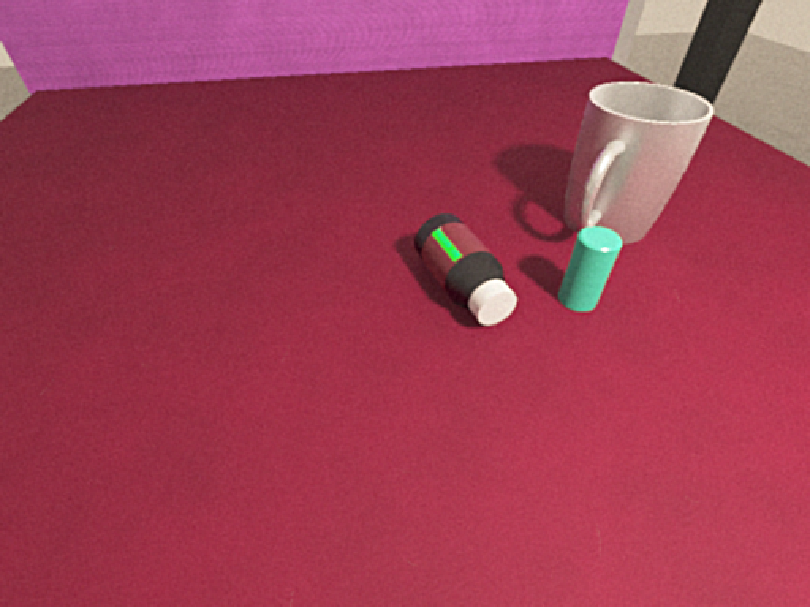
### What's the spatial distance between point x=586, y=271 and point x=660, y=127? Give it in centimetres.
11.9

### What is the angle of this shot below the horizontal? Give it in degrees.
44

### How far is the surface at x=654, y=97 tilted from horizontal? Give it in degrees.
90

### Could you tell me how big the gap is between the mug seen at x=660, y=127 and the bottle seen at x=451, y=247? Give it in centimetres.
7.8

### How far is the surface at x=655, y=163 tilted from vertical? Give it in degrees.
1

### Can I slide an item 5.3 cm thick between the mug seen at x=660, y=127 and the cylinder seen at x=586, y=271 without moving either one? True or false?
False

